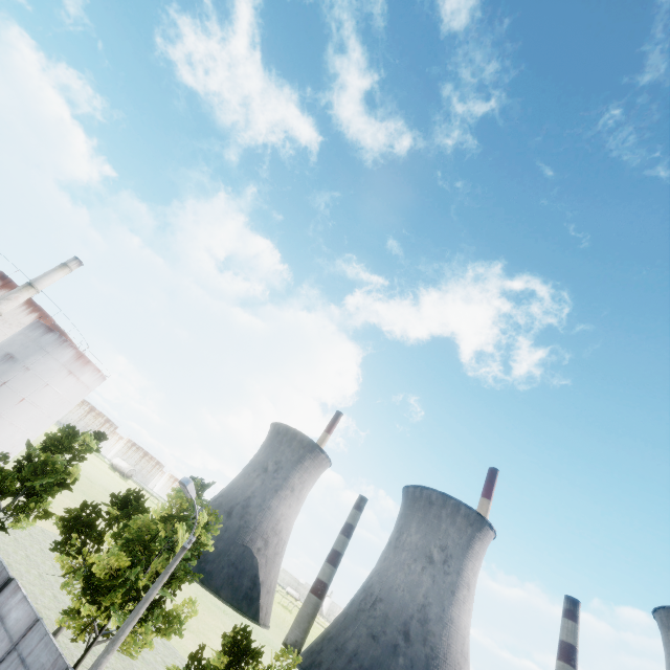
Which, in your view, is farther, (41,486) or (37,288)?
(37,288)

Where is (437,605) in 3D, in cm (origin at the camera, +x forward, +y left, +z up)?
(6875, -2095, -5554)

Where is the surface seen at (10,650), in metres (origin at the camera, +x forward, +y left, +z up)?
(12.76, 12.34, -12.02)

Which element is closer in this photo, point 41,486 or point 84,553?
point 84,553

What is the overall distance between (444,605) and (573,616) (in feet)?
89.8

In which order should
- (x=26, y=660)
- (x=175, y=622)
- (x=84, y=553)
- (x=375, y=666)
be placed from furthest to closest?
1. (x=375, y=666)
2. (x=84, y=553)
3. (x=175, y=622)
4. (x=26, y=660)

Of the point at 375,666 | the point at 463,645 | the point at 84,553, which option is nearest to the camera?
the point at 84,553

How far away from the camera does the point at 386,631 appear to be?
214 ft

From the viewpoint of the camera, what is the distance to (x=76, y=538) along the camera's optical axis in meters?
19.1

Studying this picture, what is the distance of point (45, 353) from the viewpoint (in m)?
46.5

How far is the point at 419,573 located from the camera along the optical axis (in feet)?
239

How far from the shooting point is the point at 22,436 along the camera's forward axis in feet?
149

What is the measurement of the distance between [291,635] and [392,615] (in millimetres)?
28577

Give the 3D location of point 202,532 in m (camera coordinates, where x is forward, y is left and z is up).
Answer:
(17.41, 6.88, -10.25)

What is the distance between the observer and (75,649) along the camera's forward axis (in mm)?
21797

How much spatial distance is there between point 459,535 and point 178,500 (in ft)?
263

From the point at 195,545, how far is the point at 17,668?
6646mm

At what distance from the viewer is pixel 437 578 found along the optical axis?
237ft

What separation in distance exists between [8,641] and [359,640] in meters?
72.5

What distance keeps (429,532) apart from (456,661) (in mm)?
21722

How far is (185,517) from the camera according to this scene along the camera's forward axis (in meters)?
16.5

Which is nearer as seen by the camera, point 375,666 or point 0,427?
point 0,427

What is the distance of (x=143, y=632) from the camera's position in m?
15.1
